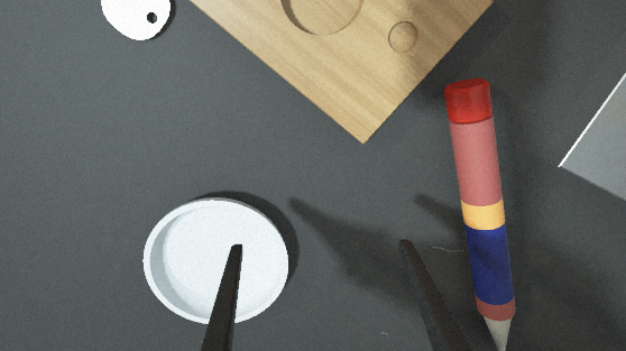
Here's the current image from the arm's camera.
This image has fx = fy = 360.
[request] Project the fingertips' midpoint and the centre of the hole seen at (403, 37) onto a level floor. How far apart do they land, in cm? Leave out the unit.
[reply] 7.3
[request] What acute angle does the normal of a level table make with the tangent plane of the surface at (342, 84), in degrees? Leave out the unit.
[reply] 90
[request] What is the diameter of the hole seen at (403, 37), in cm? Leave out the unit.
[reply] 1.1
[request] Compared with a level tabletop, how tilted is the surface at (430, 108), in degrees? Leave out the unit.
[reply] 0
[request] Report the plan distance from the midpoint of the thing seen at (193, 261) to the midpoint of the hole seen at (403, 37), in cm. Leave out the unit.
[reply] 11.9
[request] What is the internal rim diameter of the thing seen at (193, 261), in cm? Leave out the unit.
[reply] 5.6
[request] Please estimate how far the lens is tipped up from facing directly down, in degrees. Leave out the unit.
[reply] 23
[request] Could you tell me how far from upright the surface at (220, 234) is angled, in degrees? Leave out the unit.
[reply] 90
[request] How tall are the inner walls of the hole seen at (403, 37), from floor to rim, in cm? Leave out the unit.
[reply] 0.3
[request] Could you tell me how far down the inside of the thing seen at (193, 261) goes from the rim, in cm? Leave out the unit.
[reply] 0.8
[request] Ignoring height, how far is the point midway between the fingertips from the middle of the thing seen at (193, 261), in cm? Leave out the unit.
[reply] 5.0
